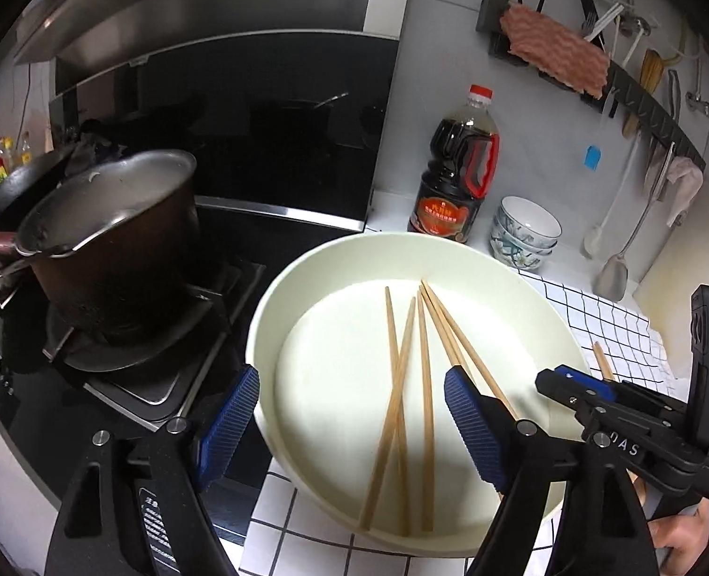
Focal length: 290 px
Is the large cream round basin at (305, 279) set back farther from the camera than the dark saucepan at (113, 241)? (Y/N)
Y

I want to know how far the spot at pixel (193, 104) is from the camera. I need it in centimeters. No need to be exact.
Around 34 centimeters

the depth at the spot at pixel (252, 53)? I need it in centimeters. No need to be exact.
Around 29 centimeters

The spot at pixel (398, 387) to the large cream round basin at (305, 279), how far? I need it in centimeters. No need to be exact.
Around 12 centimeters

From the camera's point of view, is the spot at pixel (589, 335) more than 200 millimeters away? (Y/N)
Y

